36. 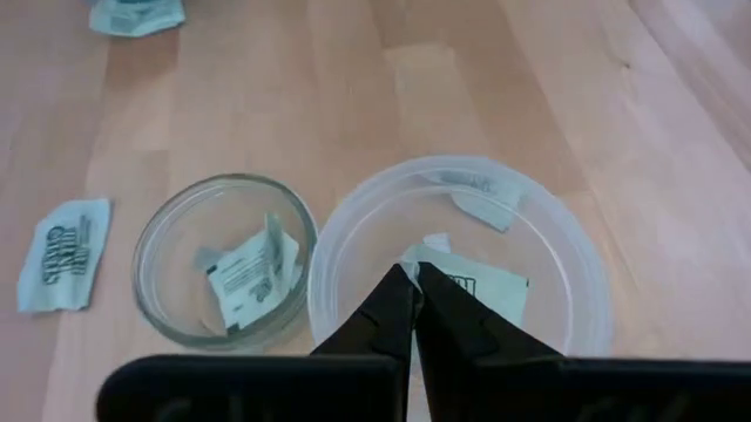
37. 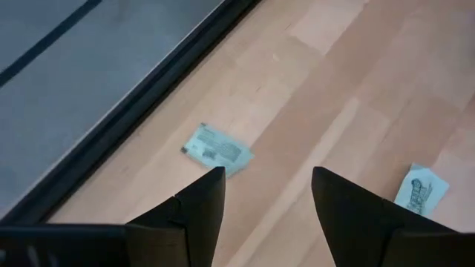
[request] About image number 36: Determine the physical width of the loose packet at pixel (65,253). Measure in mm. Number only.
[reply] 35
